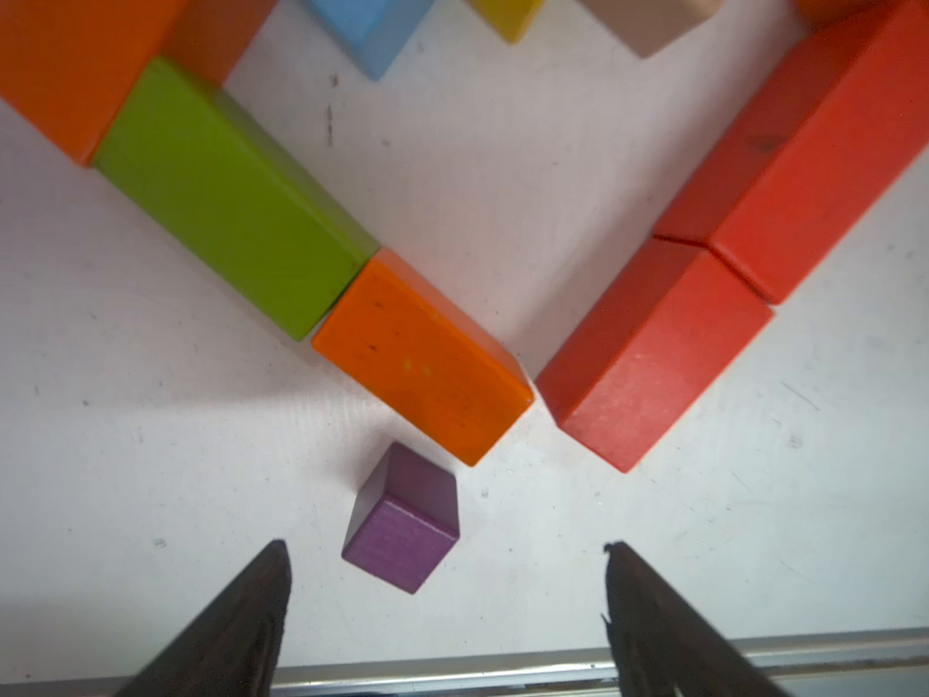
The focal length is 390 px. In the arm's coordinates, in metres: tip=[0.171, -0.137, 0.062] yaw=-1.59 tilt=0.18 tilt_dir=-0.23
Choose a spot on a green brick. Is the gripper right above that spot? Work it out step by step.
Green brick: at (186, 153)
Going straight down, the gripper lands at: (436, 437)
Error right in the picture ≈ -0.058 m
Error up in the picture ≈ 0.090 m
Picture right, in the arm's axes = (cos(yaw), sin(yaw)) = (cos(-1.59), sin(-1.59)) = (-0.019, -1.000)
Picture up, in the arm's axes = (-sin(yaw), cos(yaw)) = (1.000, -0.019)
Move = error right × picture right + error up × picture up = -0.058 × (-0.019, -1.000) + 0.090 × (1.000, -0.019) = (0.091, 0.056) m
New position = tip + move = (0.171, -0.137) + (0.091, 0.056) = (0.262, -0.081) m
Distance to move = √(0.091² + 0.056²) = 0.107 m
Lined up (within 0.02 m)? 0.107 ≥ 0.02, so no
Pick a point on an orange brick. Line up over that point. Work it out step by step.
Orange brick: at (395, 332)
Going straight down, the gripper lands at: (436, 437)
Error right in the picture ≈ -0.012 m
Error up in the picture ≈ 0.048 m
Picture right, in the arm's axes = (cos(yaw), sin(yaw)) = (cos(-1.59), sin(-1.59)) = (-0.019, -1.000)
Picture up, in the arm's axes = (-sin(yaw), cos(yaw)) = (1.000, -0.019)
Move = error right × picture right + error up × picture up = -0.012 × (-0.019, -1.000) + 0.048 × (1.000, -0.019) = (0.048, 0.011) m
New position = tip + move = (0.171, -0.137) + (0.048, 0.011) = (0.219, -0.126) m
Distance to move = √(0.048² + 0.011²) = 0.049 m
Lined up to begin with (within 0.02 m)? 0.049 ≥ 0.02, so no
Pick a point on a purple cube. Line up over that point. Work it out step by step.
Purple cube: at (402, 531)
Going straight down, the gripper lands at: (436, 437)
Error right in the picture ≈ -0.012 m
Error up in the picture ≈ -0.014 m
Picture right, in the arm's axes = (cos(yaw), sin(yaw)) = (cos(-1.59), sin(-1.59)) = (-0.019, -1.000)
Picture up, in the arm's axes = (-sin(yaw), cos(yaw)) = (1.000, -0.019)
Move = error right × picture right + error up × picture up = -0.012 × (-0.019, -1.000) + (-0.014) × (1.000, -0.019) = (-0.014, 0.012) m
New position = tip + move = (0.171, -0.137) + (-0.014, 0.012) = (0.157, -0.125) m
Distance to move = √((-0.014)² + 0.012²) = 0.018 m
Lined up to begin with (within 0.02 m)? 0.018 < 0.02, so yes
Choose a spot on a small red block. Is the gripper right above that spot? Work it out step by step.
Small red block: at (677, 315)
Going straight down, the gripper lands at: (436, 437)
Error right in the picture ≈ 0.066 m
Error up in the picture ≈ 0.051 m
Picture right, in the arm's axes = (cos(yaw), sin(yaw)) = (cos(-1.59), sin(-1.59)) = (-0.019, -1.000)
Picture up, in the arm's axes = (-sin(yaw), cos(yaw)) = (1.000, -0.019)
Move = error right × picture right + error up × picture up = 0.066 × (-0.019, -1.000) + 0.051 × (1.000, -0.019) = (0.050, -0.067) m
New position = tip + move = (0.171, -0.137) + (0.050, -0.067) = (0.221, -0.204) m
Distance to move = √(0.050² + (-0.067)²) = 0.084 m
Lined up (within 0.02 m)? 0.084 ≥ 0.02, so no
